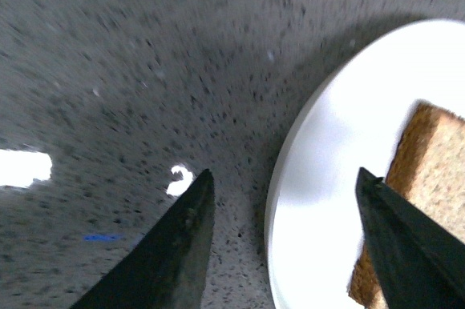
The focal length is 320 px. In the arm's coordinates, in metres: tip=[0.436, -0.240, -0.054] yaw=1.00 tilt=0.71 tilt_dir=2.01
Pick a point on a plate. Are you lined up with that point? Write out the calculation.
Plate: at (444, 62)
Spot straight below the gripper: (234, 168)
Error right in the picture ≈ 0.114 m
Error up in the picture ≈ 0.057 m
Picture right, in the arm's axes = (cos(yaw), sin(yaw)) = (cos(1.00), sin(1.00)) = (0.540, 0.841)
Picture up, in the arm's axes = (-sin(yaw), cos(yaw)) = (-0.841, 0.540)
Move = error right × picture right + error up × picture up = 0.114 × (0.540, 0.841) + 0.057 × (-0.841, 0.540) = (0.014, 0.127) m
Goal = tip + move = (0.436, -0.240) + (0.014, 0.127) = (0.450, -0.113) m
Length of the move = √(0.014² + 0.127²) = 0.128 m
Lined up (within 0.02 m)? 0.128 ≥ 0.02, so no
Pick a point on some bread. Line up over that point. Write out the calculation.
Bread: at (449, 164)
Spot straight below the gripper: (234, 168)
Error right in the picture ≈ 0.100 m
Error up in the picture ≈ 0.003 m
Picture right, in the arm's axes = (cos(yaw), sin(yaw)) = (cos(1.00), sin(1.00)) = (0.540, 0.841)
Picture up, in the arm's axes = (-sin(yaw), cos(yaw)) = (-0.841, 0.540)
Move = error right × picture right + error up × picture up = 0.100 × (0.540, 0.841) + 0.003 × (-0.841, 0.540) = (0.051, 0.086) m
Goal = tip + move = (0.436, -0.240) + (0.051, 0.086) = (0.487, -0.154) m
Length of the move = √(0.051² + 0.086²) = 0.100 m
Lined up already (within 0.02 m)? 0.100 ≥ 0.02, so no
